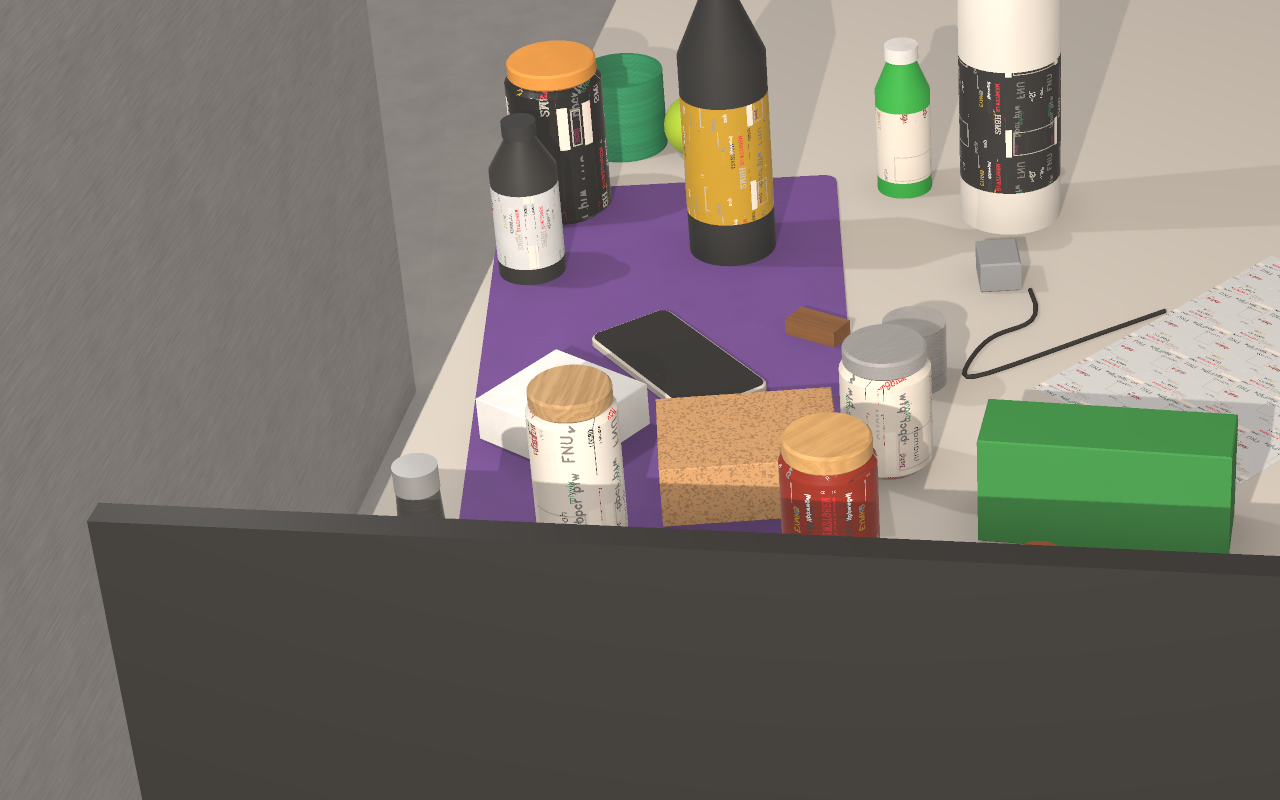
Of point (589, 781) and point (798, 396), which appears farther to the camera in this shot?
point (798, 396)

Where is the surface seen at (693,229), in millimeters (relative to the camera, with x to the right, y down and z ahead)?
(47, -149, 2585)

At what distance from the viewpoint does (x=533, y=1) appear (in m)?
4.675

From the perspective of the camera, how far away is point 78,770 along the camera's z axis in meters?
2.616

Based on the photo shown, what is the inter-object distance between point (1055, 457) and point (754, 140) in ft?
1.675

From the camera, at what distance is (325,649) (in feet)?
5.759

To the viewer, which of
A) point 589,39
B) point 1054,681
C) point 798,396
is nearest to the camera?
point 1054,681

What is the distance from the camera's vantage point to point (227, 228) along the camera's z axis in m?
2.951

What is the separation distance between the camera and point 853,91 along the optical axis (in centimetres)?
287.1

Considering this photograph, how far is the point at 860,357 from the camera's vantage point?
222.6 centimetres

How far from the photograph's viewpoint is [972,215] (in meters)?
2.610

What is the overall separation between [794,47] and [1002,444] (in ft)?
3.006

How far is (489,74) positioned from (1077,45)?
65.59 inches

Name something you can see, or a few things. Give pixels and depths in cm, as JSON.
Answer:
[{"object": "block", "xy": [817, 326], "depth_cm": 245.1}]

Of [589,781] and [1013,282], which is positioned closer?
[589,781]

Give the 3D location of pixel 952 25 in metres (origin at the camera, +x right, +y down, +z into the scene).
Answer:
(0.315, -0.377, 2.987)

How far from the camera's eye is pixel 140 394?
2.732 meters

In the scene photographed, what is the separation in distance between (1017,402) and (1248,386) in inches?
10.29
